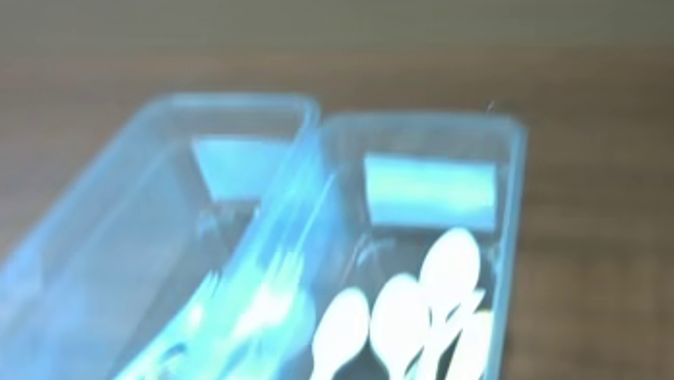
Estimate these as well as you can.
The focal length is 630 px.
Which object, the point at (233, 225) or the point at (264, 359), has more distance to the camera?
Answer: The point at (233, 225).
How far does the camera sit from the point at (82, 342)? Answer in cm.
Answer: 42.9 centimetres.
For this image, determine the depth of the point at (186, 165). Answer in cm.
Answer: 48.8 centimetres.
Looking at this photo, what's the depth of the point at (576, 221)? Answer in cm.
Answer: 43.0 centimetres.
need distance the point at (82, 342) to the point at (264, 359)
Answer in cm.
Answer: 12.4 centimetres.
